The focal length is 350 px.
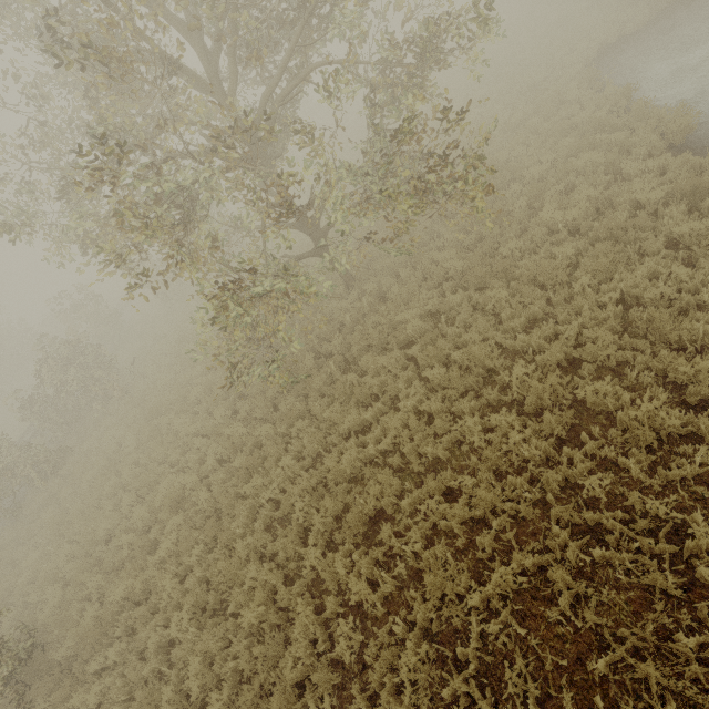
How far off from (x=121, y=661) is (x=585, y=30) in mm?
27702

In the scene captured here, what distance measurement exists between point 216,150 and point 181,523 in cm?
861

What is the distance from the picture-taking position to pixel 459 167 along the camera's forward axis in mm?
13406

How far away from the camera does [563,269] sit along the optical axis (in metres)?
8.25

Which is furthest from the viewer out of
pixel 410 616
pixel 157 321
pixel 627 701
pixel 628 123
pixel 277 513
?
pixel 157 321

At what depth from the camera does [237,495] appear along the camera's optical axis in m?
8.99

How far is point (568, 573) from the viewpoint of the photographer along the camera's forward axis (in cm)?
462

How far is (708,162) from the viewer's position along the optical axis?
24.8 ft

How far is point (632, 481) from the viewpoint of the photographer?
16.7 ft

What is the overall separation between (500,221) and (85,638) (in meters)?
15.0

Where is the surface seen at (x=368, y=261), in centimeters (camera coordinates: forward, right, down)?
(1322, 52, -345)

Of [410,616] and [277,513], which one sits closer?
[410,616]

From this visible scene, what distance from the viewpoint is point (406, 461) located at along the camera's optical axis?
719 centimetres

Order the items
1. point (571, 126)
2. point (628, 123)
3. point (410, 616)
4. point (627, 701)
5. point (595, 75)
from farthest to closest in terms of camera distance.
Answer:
point (595, 75), point (571, 126), point (628, 123), point (410, 616), point (627, 701)

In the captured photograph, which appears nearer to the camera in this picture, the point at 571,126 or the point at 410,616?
the point at 410,616

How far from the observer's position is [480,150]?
14359 mm

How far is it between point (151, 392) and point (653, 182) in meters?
18.3

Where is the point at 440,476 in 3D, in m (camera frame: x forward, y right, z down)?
(6.19, 1.50, 2.14)

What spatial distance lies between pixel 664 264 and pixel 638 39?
13.9 meters

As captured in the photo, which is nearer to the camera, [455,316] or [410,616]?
[410,616]

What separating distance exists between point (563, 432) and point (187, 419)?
10958mm

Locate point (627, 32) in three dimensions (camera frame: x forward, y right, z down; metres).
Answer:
(14.66, 11.29, -13.31)

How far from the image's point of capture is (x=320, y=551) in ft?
20.7
